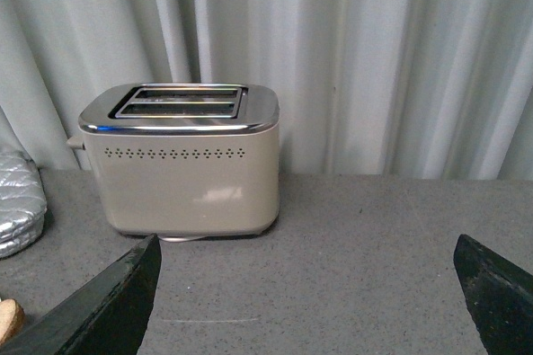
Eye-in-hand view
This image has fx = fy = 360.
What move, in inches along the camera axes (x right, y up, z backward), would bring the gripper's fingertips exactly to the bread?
(-10.9, -5.3, -10.2)
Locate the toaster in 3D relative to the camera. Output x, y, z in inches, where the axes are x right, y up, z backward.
(-4.1, 0.4, -16.7)
